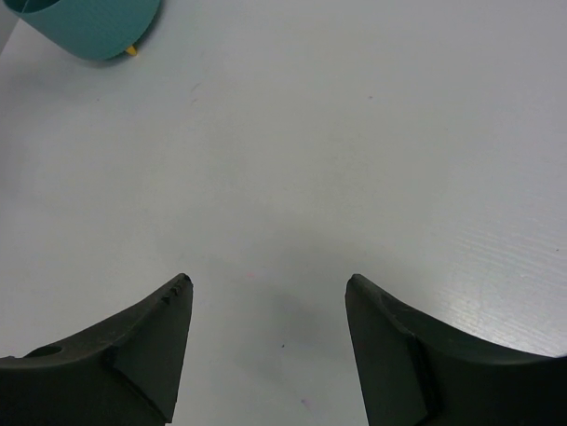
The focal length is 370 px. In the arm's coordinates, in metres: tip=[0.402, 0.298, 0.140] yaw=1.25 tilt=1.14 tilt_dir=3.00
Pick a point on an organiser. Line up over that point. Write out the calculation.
Organiser: at (92, 28)
Where the gripper would land: (337, 303)
Error right in the picture ≈ -0.220 m
Error up in the picture ≈ 0.273 m
Picture right, in the arm's axes = (cos(yaw), sin(yaw)) = (cos(1.25), sin(1.25)) = (0.315, 0.949)
Picture up, in the arm's axes = (-sin(yaw), cos(yaw)) = (-0.949, 0.315)
Move = error right × picture right + error up × picture up = -0.220 × (0.315, 0.949) + 0.273 × (-0.949, 0.315) = (-0.328, -0.123) m
Goal = tip + move = (0.402, 0.298) + (-0.328, -0.123) = (0.074, 0.175) m
Distance to move = √((-0.328)² + (-0.123)²) = 0.350 m
Lined up before moving (within 0.02 m)? 0.350 ≥ 0.02, so no
